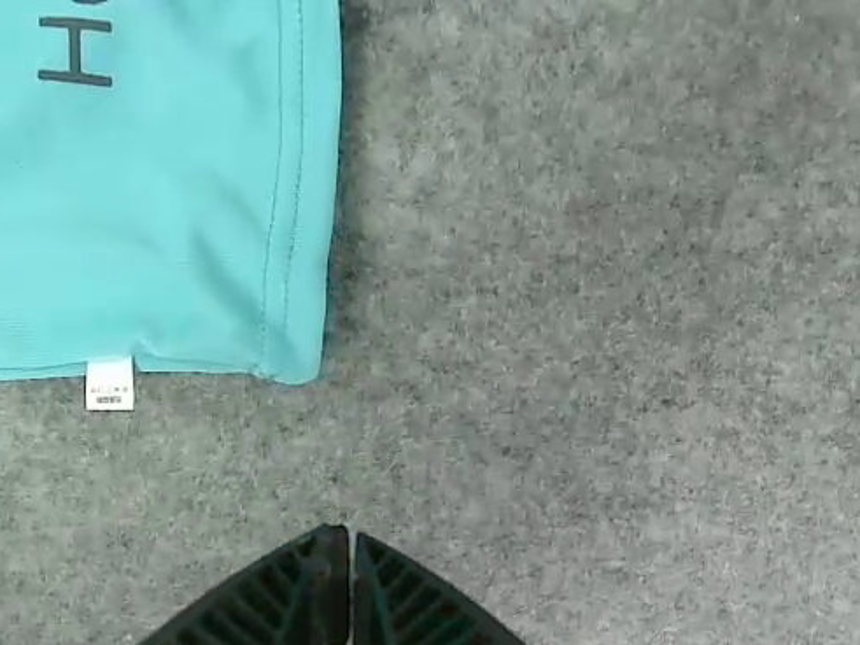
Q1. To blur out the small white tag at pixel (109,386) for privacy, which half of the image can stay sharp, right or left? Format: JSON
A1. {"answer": "right"}

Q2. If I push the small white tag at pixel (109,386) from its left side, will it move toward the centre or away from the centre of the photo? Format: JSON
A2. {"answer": "toward the centre"}

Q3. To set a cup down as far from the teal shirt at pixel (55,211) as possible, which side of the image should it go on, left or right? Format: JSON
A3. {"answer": "right"}

